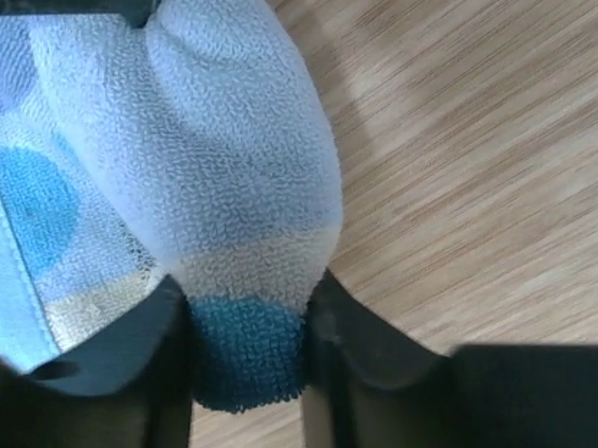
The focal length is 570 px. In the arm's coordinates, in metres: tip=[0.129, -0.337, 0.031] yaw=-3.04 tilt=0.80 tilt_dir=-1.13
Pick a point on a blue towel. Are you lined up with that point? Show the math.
Blue towel: at (110, 157)
Where the gripper would land if lowered vertically: (276, 253)
Gap right in the image ≈ -0.016 m
Gap up in the image ≈ 0.031 m
Image right, in the arm's axes = (cos(yaw), sin(yaw)) = (cos(-3.04), sin(-3.04)) = (-0.995, -0.101)
Image up, in the arm's axes = (-sin(yaw), cos(yaw)) = (0.101, -0.995)
Move = gap right * image right + gap up * image up = -0.016 * (-0.995, -0.101) + 0.031 * (0.101, -0.995) = (0.019, -0.029) m
Goal = tip + move = (0.129, -0.337) + (0.019, -0.029) = (0.148, -0.366) m
Length of the move = sqrt(0.019^2 + (-0.029)^2) = 0.035 m
Lined up (within 0.02 m)? 0.035 >= 0.02, so no
